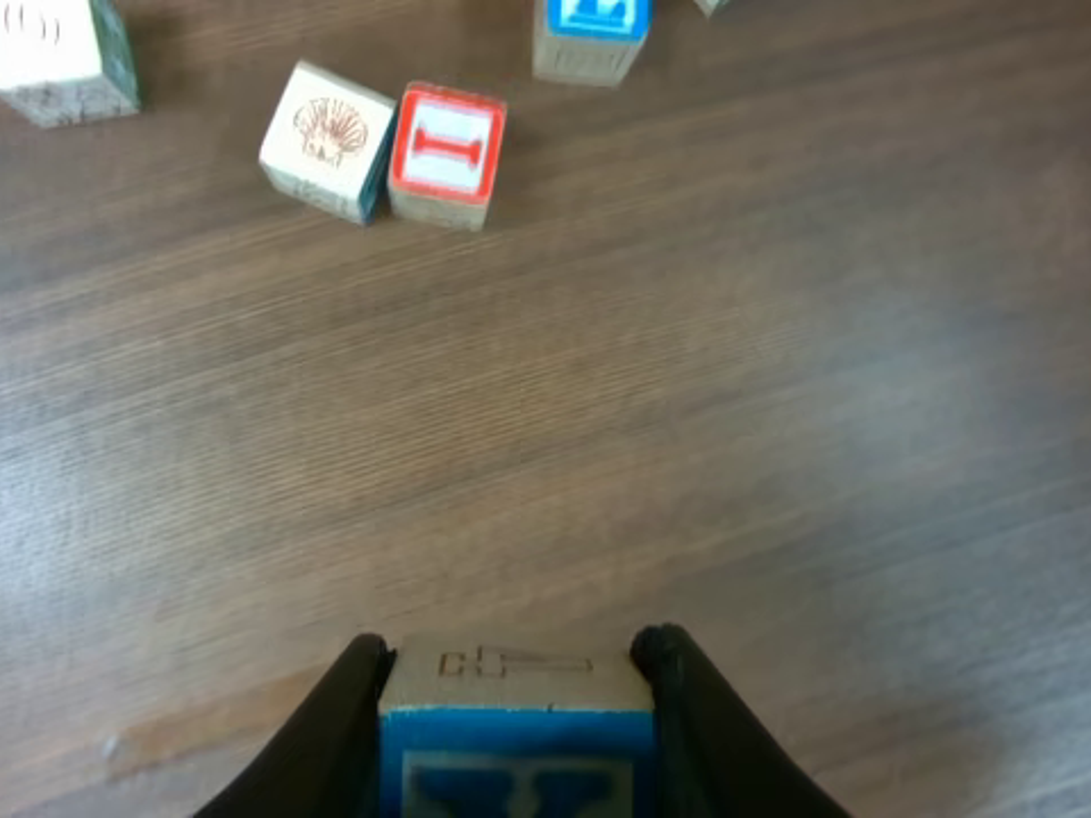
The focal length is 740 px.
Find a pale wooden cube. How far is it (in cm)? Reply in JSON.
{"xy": [573, 55], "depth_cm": 23.2}
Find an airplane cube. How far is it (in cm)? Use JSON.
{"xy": [53, 42], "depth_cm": 20.4}
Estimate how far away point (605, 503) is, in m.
0.250
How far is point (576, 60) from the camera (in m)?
0.235
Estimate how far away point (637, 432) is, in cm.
25.1
